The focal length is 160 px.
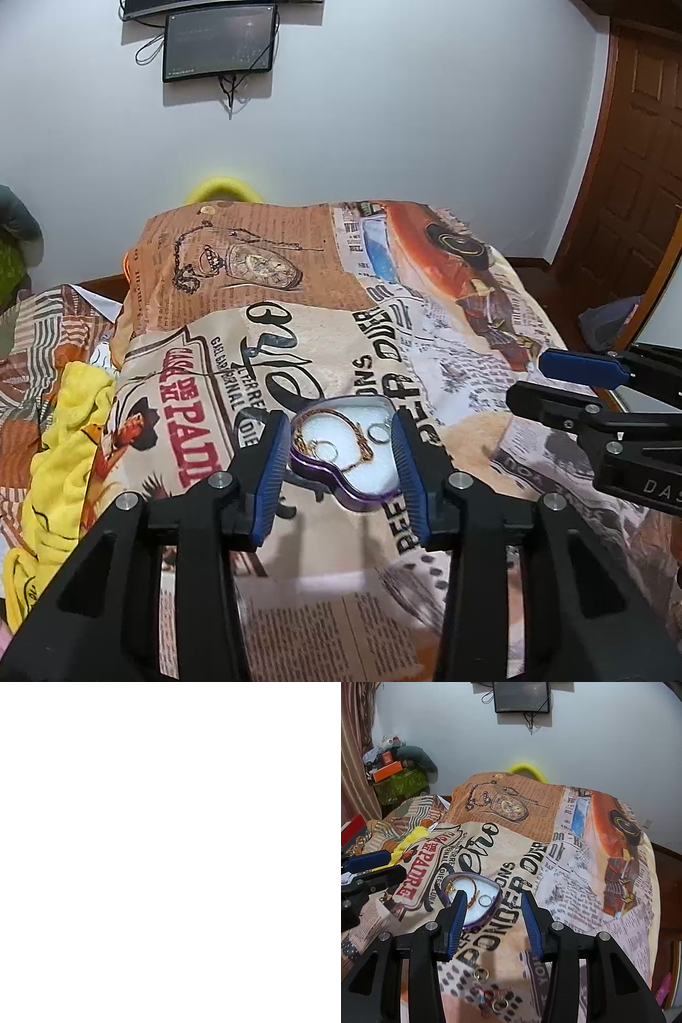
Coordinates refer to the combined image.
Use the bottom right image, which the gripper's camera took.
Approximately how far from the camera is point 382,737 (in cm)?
107.8

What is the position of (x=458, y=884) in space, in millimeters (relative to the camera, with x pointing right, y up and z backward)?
(-92, -57, -268)

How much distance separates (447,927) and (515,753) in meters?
1.356

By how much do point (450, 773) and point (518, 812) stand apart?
1268 millimetres

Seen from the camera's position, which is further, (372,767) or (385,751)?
(372,767)

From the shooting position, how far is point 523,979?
0.525ft

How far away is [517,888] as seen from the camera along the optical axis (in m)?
0.289

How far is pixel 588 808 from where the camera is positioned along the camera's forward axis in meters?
0.566

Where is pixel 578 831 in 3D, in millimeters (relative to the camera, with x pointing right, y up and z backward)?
(235, 74, -525)

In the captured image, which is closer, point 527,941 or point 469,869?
point 527,941

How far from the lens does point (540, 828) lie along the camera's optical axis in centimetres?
46.6

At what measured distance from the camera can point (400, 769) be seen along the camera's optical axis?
1.041 m

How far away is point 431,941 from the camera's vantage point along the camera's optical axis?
61 mm

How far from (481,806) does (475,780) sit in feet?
0.538

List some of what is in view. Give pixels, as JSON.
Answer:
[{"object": "gold ring", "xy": [481, 973]}, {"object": "bracelet", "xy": [468, 886]}, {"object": "box", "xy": [471, 900]}, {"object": "silver ring", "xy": [485, 900]}]

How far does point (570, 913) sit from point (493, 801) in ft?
1.387

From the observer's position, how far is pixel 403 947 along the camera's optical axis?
0.179 feet

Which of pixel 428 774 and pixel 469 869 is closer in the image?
pixel 469 869
